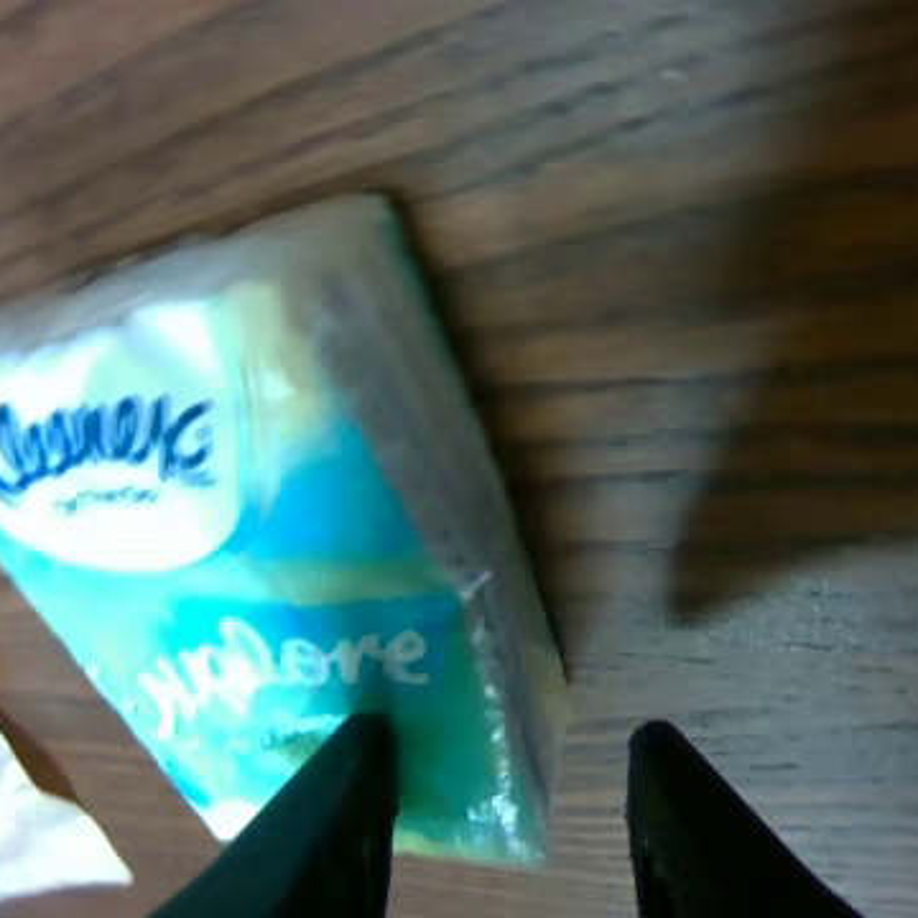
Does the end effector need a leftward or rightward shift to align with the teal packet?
Left
